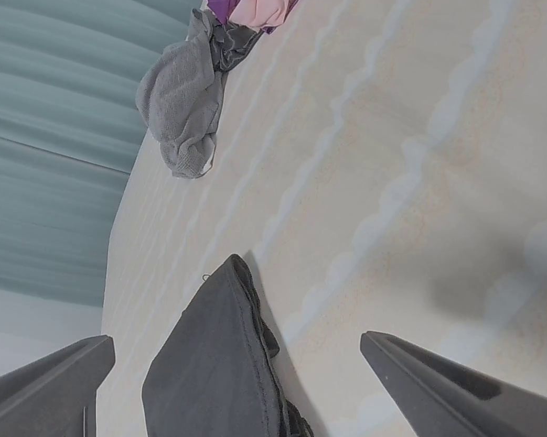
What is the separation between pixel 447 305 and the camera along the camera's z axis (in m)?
0.113

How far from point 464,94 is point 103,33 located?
1.593 meters

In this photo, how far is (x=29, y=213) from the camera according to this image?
145.6 centimetres

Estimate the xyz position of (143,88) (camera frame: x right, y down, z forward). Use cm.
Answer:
(-21.3, -21.8, 39.1)

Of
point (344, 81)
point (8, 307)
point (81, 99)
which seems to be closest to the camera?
point (344, 81)

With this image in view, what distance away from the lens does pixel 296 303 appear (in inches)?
7.51

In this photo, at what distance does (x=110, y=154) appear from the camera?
147.3cm

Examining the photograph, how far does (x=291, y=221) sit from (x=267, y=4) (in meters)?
0.279

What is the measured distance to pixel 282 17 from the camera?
29.5 centimetres

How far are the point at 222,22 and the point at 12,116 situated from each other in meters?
1.607

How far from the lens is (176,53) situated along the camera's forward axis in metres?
0.376

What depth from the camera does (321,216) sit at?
0.627ft

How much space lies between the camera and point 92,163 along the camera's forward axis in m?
1.453

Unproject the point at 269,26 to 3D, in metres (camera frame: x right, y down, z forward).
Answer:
(0.002, -0.257, 0.319)

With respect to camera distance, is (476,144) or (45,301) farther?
(45,301)

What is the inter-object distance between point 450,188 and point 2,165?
82.49 inches

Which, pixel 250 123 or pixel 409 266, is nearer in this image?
pixel 409 266

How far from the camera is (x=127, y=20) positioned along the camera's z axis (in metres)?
1.050

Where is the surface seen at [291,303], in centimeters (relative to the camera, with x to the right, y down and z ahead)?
(1.4, 6.2, 19.5)

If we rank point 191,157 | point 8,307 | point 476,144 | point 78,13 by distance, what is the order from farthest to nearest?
point 8,307
point 78,13
point 191,157
point 476,144

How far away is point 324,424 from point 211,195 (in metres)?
0.284

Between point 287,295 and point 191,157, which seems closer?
point 287,295

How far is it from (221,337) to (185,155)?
0.243 metres
